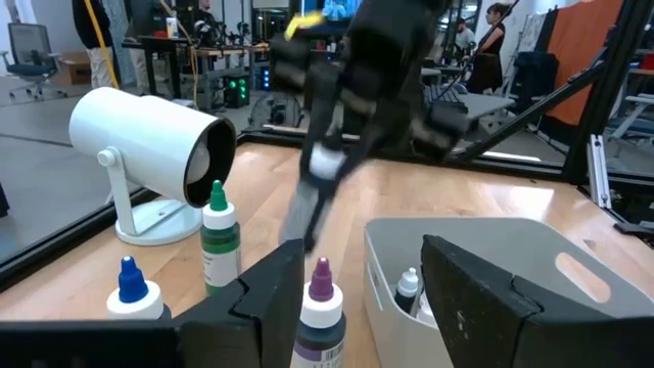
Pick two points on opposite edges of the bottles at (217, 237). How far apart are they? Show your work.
True span ~ 3.3 cm
Endpoints: (200, 238), (239, 236)
Apparent span = sqrt((239 - 200)**2 + (238 - 236)**2) = 39 px
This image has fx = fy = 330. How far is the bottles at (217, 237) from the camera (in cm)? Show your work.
Depth = focal length * true span / apparent span = 330 * 3.3 / 39 = 27.9 cm
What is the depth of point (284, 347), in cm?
7.8
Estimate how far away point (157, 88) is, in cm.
325.3
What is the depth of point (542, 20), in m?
3.158
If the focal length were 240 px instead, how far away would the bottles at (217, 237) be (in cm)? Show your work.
Depth = focal length * true span / apparent span = 240 * 3.3 / 39 = 20.3 cm
